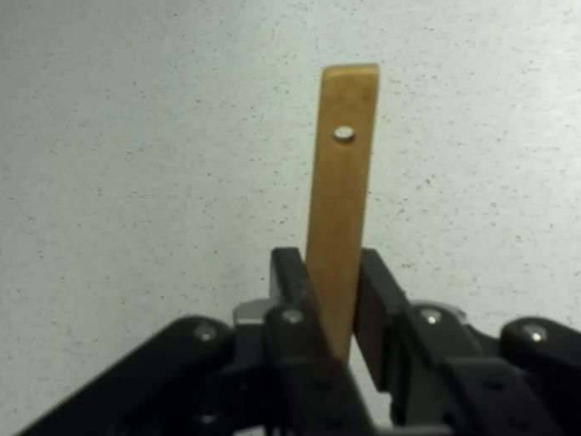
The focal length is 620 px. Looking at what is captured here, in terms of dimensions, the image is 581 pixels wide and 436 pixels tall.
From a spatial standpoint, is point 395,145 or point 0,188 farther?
point 0,188

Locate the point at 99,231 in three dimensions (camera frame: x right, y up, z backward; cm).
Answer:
(-13.0, -0.9, -40.8)

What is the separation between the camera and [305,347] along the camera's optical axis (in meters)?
0.119

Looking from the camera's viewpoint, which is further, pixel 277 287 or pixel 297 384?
pixel 277 287

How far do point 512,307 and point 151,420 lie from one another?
0.910 feet

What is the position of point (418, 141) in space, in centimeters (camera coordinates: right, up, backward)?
(7.4, 4.5, -37.6)

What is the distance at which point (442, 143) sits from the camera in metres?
0.373

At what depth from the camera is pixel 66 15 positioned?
0.468 meters

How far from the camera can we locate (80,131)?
0.434m

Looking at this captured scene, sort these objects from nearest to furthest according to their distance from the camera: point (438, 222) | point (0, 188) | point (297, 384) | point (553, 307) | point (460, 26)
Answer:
point (297, 384), point (553, 307), point (438, 222), point (460, 26), point (0, 188)

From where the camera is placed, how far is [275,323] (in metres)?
0.127

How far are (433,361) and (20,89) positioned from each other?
0.435 metres

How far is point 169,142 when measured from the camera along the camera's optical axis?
0.415 meters

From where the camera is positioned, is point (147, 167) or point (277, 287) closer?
point (277, 287)

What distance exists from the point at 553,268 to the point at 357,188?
8.98 inches

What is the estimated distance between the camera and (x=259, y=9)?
1.405ft

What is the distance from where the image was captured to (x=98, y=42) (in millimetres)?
453

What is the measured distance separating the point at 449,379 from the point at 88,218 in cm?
35.0

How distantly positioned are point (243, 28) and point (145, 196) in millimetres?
135

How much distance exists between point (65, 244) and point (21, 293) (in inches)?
1.80

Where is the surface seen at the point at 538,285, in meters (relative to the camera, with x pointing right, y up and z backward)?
(0.126, -0.035, -0.340)

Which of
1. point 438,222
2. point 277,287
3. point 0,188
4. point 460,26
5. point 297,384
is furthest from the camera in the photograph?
point 0,188

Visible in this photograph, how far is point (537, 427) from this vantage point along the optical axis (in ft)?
0.308
